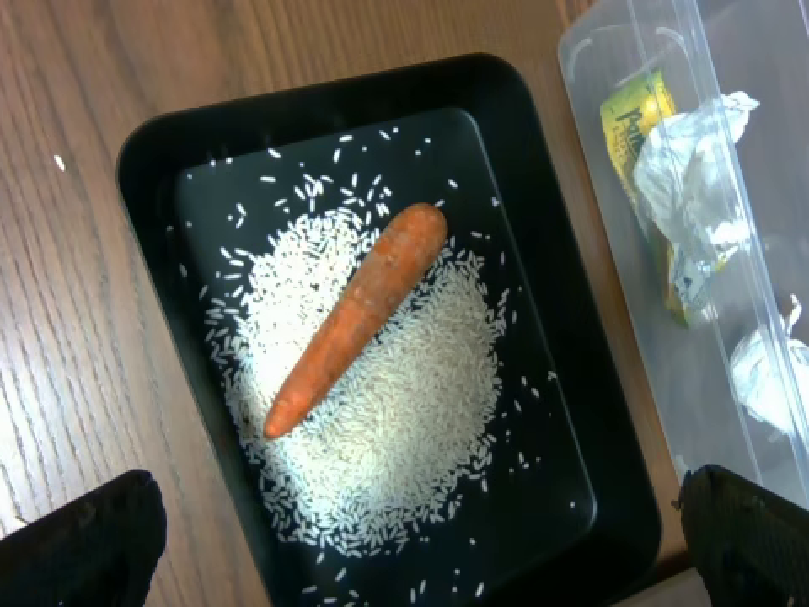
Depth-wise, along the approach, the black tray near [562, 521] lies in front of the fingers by 5.9 inches.
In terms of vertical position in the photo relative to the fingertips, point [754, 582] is further down.
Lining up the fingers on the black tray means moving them 3.2 inches to the right and 6.7 inches down.
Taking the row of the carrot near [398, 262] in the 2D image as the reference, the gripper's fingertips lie below it.
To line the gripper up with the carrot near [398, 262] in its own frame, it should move 0.3 inches to the left and 0.8 inches down.
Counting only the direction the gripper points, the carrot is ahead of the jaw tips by 6.4 inches.
